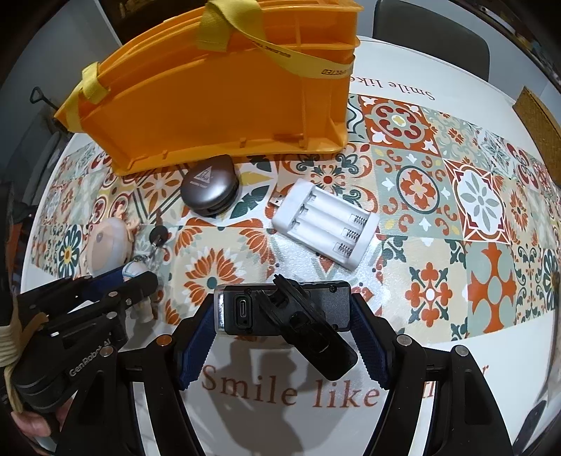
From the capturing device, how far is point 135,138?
0.173 m

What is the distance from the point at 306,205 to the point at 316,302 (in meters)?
0.089

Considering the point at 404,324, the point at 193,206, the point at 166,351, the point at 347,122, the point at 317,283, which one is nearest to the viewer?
the point at 166,351

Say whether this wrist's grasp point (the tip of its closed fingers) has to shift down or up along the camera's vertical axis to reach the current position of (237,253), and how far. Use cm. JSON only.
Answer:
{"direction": "up", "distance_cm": 2.7}

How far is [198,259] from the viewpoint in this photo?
7.05 inches

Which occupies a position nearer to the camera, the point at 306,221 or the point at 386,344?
the point at 386,344

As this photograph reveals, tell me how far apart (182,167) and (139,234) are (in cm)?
8.9

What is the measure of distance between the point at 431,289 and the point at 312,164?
0.516 feet

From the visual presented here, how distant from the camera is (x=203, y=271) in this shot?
17.5 cm

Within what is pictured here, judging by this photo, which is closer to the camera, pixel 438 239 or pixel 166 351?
pixel 166 351

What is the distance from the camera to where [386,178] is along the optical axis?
184 millimetres

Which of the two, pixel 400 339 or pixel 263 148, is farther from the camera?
pixel 263 148

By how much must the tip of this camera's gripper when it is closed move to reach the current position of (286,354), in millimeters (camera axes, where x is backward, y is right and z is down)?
(-19, 1, 49)

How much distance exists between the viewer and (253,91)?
13.3 centimetres

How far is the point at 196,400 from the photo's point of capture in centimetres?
14.0

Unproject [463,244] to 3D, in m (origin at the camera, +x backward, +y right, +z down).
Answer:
(-0.156, 0.173, 0.002)

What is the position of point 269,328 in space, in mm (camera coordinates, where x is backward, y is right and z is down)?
(-100, -7, 42)

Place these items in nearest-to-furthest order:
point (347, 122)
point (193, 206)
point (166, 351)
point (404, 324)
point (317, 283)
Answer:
point (166, 351), point (317, 283), point (404, 324), point (193, 206), point (347, 122)

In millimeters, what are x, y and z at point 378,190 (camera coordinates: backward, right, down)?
(-181, 87, -47)

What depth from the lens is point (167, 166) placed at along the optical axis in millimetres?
203

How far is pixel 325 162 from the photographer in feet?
0.644

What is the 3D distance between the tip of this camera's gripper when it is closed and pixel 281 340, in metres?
0.045

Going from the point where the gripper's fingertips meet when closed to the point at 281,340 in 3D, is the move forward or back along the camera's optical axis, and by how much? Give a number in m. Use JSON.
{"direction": "forward", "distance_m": 0.023}

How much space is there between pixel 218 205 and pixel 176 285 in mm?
81

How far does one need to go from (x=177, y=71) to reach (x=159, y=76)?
0.016 meters

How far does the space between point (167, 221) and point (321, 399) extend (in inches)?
8.39

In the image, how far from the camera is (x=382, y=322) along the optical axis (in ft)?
0.283
